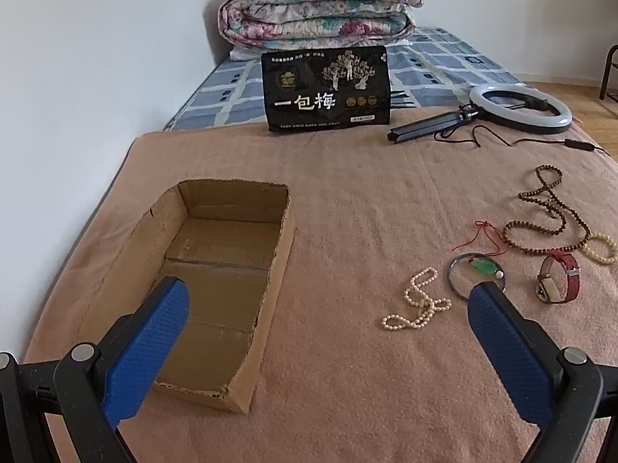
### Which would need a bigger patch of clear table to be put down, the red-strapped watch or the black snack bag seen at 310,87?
The black snack bag.

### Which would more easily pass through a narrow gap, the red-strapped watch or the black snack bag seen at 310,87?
The red-strapped watch.

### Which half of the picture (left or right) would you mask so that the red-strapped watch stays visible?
Left.

